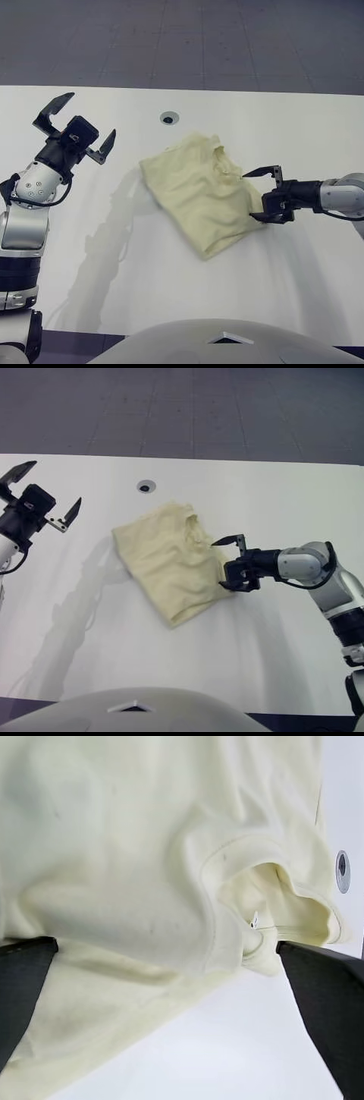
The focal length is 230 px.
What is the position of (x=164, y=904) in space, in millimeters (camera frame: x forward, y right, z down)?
(99, -7, -6)

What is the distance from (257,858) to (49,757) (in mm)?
106

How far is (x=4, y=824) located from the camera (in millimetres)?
71

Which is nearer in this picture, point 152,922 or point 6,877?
point 6,877

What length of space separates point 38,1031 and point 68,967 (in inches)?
0.98

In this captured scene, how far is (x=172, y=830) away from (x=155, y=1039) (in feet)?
0.351

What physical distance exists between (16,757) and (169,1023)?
13.1cm

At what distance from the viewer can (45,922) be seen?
0.081 m

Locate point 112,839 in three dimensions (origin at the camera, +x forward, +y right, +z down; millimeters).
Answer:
(92, -28, -31)

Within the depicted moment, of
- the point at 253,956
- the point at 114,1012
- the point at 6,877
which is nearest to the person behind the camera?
the point at 6,877

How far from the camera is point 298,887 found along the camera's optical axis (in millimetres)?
176

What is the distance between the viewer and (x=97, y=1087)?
108mm

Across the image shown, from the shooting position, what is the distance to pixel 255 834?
140 millimetres

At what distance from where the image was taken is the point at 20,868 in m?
0.075

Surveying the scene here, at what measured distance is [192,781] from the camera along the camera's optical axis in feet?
0.386

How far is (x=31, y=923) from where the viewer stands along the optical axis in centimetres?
7.9

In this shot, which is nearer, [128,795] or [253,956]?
[128,795]

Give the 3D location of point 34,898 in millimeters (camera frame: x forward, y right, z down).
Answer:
(78, -52, -7)

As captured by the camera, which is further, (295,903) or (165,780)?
(295,903)

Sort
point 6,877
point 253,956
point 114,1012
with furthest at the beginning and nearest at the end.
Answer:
point 253,956, point 114,1012, point 6,877

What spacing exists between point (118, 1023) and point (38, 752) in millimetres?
110

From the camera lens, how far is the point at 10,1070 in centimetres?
7.7

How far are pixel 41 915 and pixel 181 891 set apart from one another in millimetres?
56
